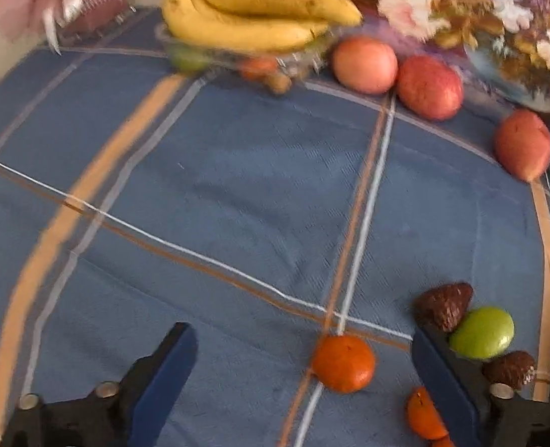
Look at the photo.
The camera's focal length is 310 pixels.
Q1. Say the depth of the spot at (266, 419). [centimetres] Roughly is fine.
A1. It's 16 centimetres away.

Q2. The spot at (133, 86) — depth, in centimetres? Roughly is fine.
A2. Roughly 29 centimetres from the viewpoint.

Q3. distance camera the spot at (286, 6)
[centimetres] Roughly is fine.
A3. I'd say 25 centimetres.

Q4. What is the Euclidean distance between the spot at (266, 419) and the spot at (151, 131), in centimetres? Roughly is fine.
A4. approx 25 centimetres

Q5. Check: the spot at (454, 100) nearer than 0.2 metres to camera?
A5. No

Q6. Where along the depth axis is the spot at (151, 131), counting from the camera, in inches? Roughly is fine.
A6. Roughly 10 inches.

